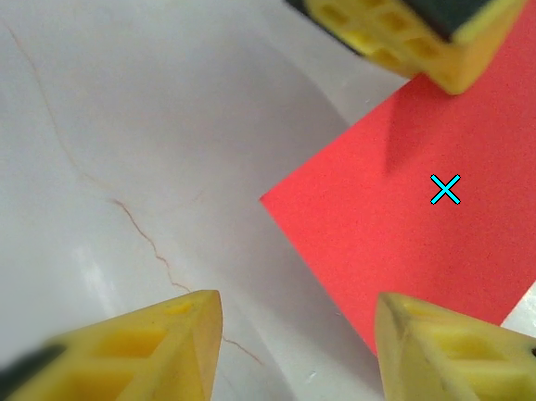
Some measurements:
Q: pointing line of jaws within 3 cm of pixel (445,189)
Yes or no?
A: no
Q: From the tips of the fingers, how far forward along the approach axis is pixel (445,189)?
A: approximately 3.9 cm
